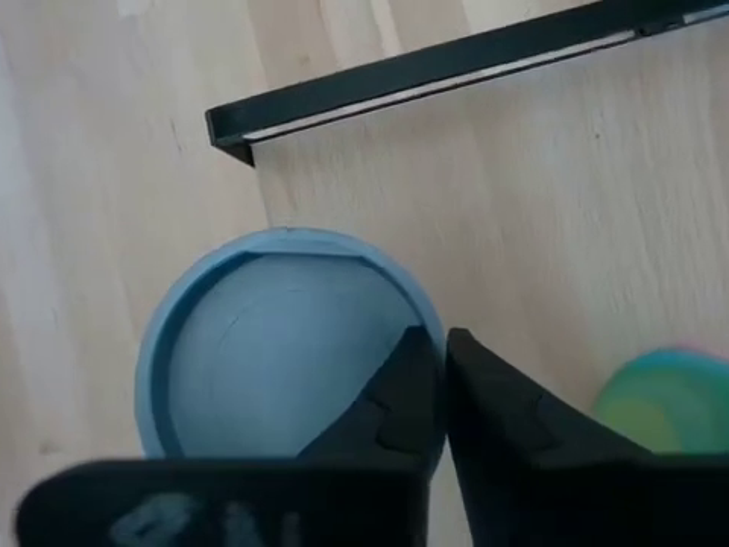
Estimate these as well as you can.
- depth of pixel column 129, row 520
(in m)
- 0.035 metres
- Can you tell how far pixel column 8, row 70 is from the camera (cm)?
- 36.6 centimetres
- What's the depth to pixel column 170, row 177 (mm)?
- 349 millimetres
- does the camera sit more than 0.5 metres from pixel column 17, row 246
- No
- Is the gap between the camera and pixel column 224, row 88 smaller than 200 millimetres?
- No
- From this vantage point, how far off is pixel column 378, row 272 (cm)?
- 10.5 centimetres
